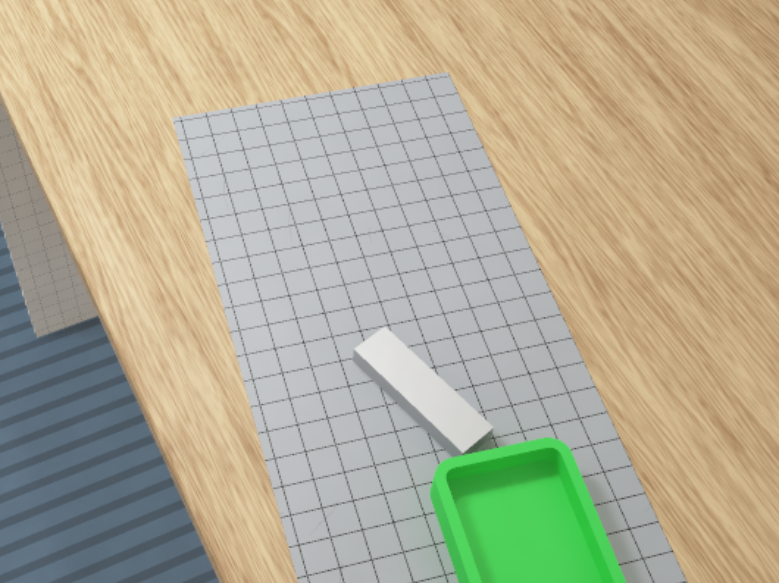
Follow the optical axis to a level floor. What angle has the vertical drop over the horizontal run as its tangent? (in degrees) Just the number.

54

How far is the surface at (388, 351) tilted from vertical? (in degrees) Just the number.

90

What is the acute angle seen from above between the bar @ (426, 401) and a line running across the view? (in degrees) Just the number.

46

